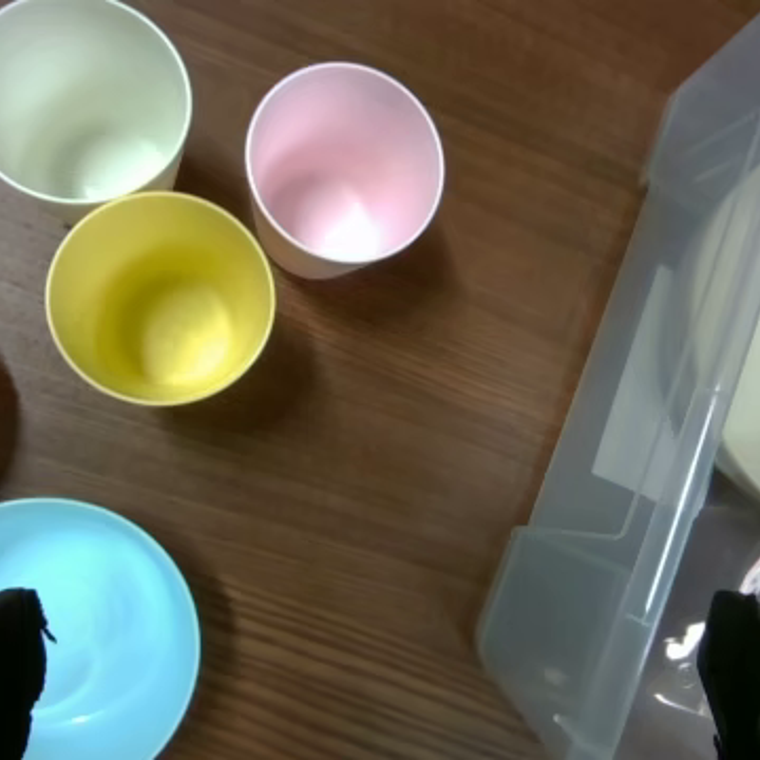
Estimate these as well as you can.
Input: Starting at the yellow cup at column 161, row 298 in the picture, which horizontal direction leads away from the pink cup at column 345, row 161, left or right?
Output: Left
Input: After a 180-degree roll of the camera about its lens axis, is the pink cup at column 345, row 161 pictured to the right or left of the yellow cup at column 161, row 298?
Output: Left
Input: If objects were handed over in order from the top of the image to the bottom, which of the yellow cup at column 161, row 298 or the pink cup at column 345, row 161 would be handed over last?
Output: The yellow cup
